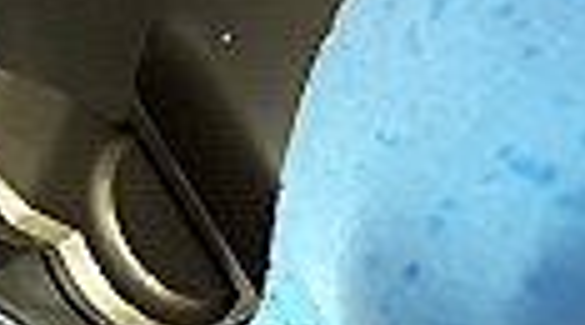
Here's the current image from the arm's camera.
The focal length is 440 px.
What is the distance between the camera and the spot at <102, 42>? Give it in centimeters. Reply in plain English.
I'd say 33.9 centimetres.
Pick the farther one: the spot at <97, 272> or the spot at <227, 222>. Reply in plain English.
My answer is the spot at <227, 222>.
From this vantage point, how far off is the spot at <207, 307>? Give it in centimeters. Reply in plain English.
Depth: 23.7 centimetres.
